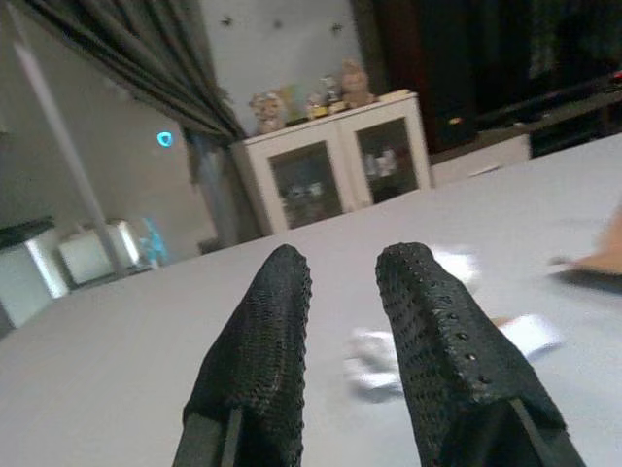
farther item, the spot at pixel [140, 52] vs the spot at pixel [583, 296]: the spot at pixel [140, 52]
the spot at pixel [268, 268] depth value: 0.088 metres
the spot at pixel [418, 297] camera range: 0.074 metres
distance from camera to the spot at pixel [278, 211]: 1.272 metres
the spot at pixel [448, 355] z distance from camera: 0.061 metres
